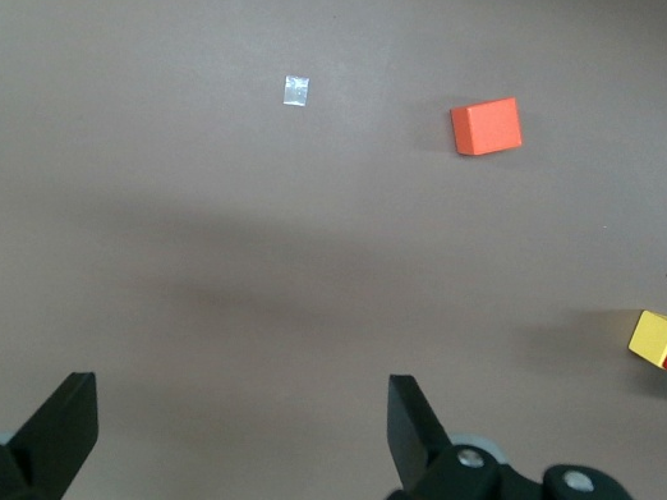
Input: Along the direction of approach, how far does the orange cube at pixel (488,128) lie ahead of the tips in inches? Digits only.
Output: 13.3
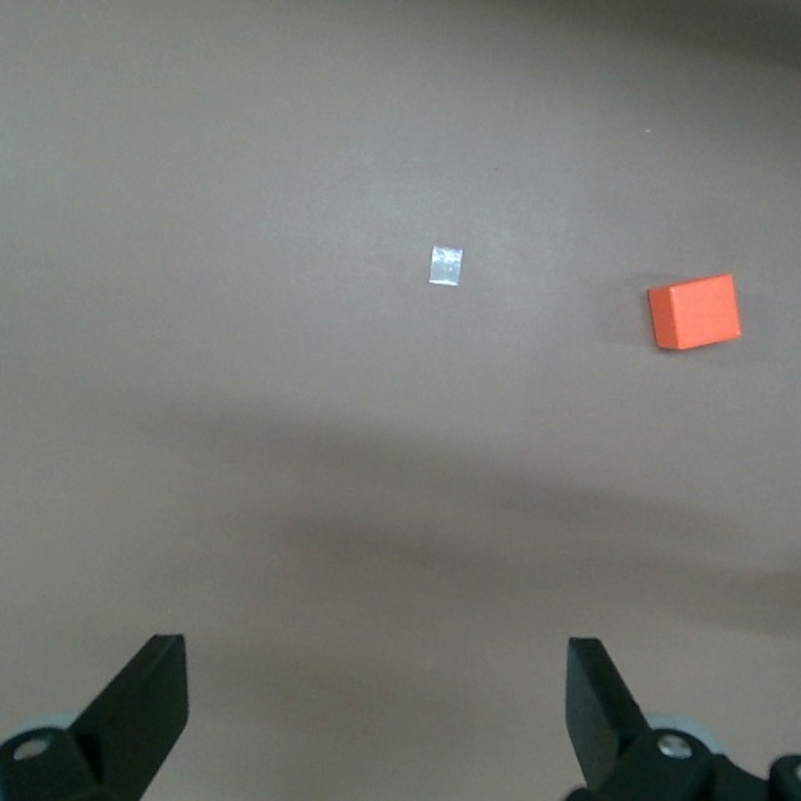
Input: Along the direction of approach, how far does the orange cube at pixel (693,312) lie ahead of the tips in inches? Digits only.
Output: 13.3
